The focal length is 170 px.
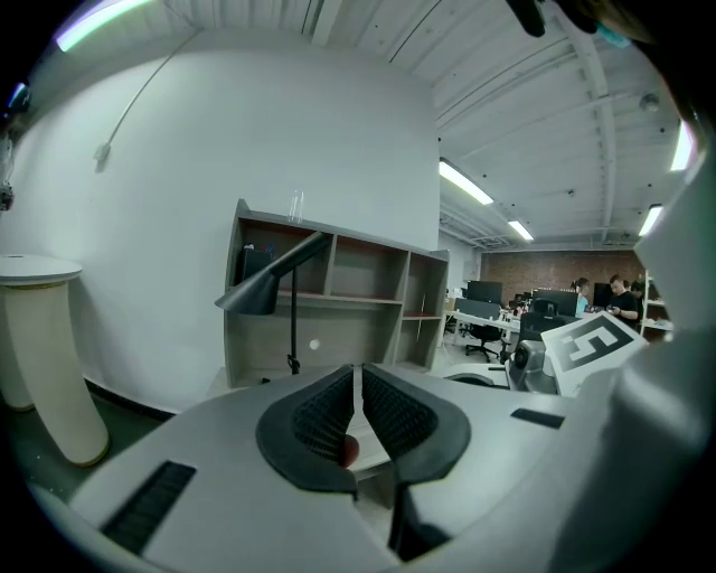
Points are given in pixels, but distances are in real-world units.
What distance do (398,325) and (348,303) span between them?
0.224 m

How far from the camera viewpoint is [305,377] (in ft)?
0.279

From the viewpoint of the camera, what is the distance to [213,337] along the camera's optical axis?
52.6 centimetres

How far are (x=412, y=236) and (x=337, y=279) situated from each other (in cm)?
45.6

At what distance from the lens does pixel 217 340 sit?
1.748 feet

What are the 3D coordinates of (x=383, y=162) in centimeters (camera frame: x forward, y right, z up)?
(74.5, 13.6, 61.4)

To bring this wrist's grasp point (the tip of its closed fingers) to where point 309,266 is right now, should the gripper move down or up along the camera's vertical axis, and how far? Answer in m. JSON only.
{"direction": "up", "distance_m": 0.118}

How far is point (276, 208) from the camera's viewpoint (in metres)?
0.590

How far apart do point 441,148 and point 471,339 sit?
4031 mm

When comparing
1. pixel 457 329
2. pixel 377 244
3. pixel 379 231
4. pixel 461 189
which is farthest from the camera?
pixel 457 329

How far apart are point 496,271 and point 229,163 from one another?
20.090ft

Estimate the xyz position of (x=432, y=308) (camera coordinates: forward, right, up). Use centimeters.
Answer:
(81.6, 38.8, -12.6)

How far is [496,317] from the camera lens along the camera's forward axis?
2.161 metres

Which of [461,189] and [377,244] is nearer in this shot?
[377,244]

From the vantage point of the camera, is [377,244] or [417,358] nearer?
[377,244]

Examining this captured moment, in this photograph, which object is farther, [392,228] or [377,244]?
[392,228]

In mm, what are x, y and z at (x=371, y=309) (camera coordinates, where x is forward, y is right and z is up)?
(747, 70, -115)

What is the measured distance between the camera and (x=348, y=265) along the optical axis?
27.46 inches

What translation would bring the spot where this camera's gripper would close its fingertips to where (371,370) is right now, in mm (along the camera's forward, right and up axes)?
(-15, 1, 1)

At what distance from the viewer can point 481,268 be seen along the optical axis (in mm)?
4738

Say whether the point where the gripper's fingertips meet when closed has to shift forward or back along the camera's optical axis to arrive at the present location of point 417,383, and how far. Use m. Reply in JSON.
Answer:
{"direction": "back", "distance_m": 0.035}

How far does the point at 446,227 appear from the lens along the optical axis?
3.945 meters

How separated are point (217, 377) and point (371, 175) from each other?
1.064 m

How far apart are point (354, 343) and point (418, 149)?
1.157m

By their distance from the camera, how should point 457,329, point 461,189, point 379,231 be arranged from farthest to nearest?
point 457,329
point 461,189
point 379,231

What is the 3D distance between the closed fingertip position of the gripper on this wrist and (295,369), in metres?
0.372

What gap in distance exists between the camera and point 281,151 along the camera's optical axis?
1.865ft
